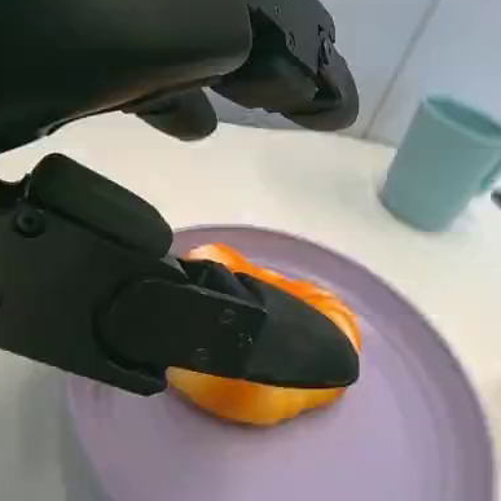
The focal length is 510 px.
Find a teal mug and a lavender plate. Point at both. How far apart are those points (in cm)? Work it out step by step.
Teal mug: pixel (455, 152), depth ≈ 38.2 cm
Lavender plate: pixel (405, 435), depth ≈ 24.7 cm
Difference across the image ≈ 16.7 cm
Depth difference = 38.2 − 24.7 = 13.5 cm
Total distance = √(difference across the image² + depth difference²) = √(16.7² + 13.5²) = 21.5 cm
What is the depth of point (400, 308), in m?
0.299
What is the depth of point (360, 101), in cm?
50.6
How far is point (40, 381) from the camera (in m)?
0.214
